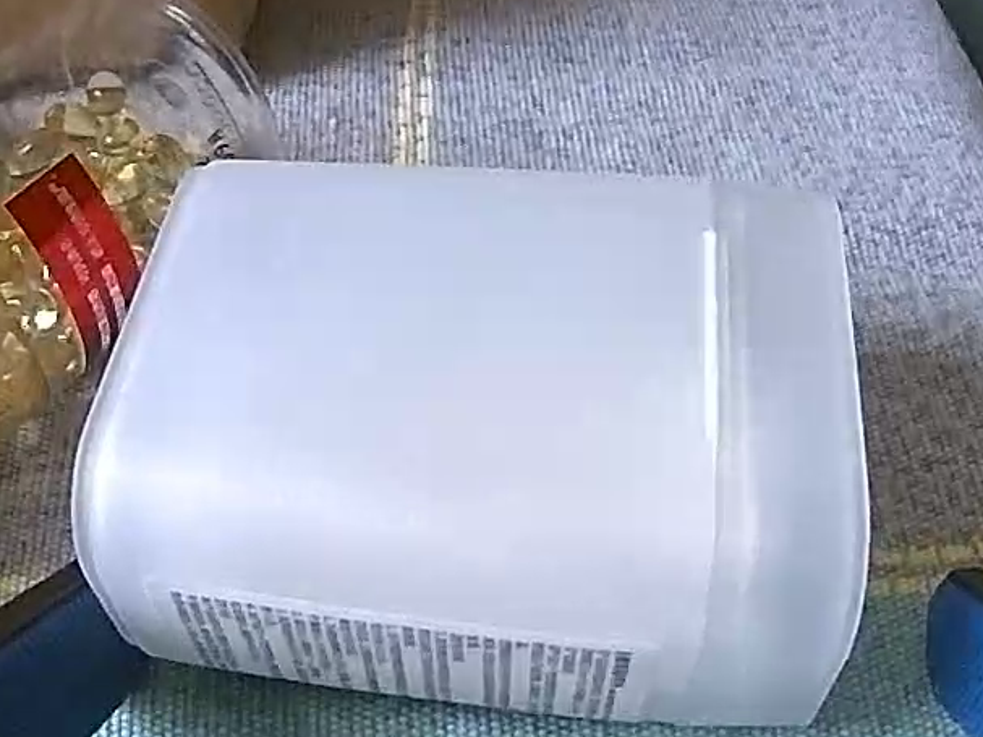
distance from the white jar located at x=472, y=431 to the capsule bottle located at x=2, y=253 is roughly 7.1 cm
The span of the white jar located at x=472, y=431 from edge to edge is 8.6 cm.
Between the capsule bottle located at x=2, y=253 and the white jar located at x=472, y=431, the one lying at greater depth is the capsule bottle.
